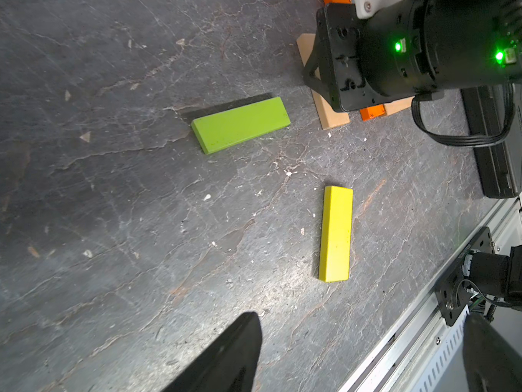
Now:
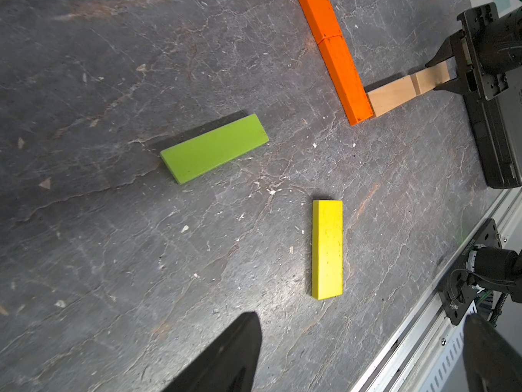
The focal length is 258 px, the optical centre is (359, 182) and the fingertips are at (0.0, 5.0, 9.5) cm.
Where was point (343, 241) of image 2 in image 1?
[351, 228]
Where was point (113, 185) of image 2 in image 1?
[146, 147]
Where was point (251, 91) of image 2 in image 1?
[276, 77]
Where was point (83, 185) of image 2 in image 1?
[119, 143]
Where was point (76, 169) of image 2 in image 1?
[114, 126]
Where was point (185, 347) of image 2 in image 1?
[198, 312]
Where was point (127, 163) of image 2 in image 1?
[160, 128]
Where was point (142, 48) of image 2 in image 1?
[183, 24]
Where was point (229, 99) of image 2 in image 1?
[256, 81]
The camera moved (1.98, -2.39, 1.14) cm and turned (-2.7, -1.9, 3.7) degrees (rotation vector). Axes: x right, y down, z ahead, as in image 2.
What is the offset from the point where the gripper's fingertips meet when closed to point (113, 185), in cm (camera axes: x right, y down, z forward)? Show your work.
Match in image 1: (146, 147)
Lens distortion: small
With the camera's turn undone = (146, 147) rotated by (2.7, 1.9, -3.7) degrees = (157, 149)
Shift in x = 157 - 113 = 44 px
Pixels from centre = 157 - 359 = -202 px
Depth = (focal length * move right - pixels from centre * move ahead) / shift = (258 * 1.98 - (-202) * 1.14) / 44 = (510.84 - (-230.28)) / 44 = 741.12 / 44 = 16.8 cm
Right of the camera = (x - centre x) * depth / focal length = (113 - 359) * 16.8 / 258 = -16.0 cm
Down from the camera = (y - centre y) * depth / focal length = (185 - 182) * 16.8 / 258 = 0.2 cm
From the fingertips = (right, down, depth) - fingertips = (-16.0, 0.2, 16.8) - (0.0, 5.0, 9.5) = (-16.0, -4.8, 7.3) cm
Between the fingers? no
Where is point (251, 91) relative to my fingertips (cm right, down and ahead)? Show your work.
Match in image 1: (276, 77)
Lens distortion: small
With the camera's turn undone = (276, 77) rotated by (2.7, 1.9, -3.7) degrees = (277, 69)
Shift in x = 277 - 251 = 26 px
Pixels from centre = 277 - 359 = -82 px
Depth = (focal length * move right - pixels from centre * move ahead) / shift = (258 * 1.98 - (-82) * 1.14) / 26 = (510.84 - (-93.48)) / 26 = 604.32 / 26 = 23.2 cm
Right of the camera ≈ -9.7 cm
Down from the camera ≈ -7.6 cm
From the fingertips = (right, down, depth) - fingertips = (-9.7, -7.6, 23.2) - (0.0, 5.0, 9.5) = (-9.7, -12.6, 13.7) cm
Between the fingers? no
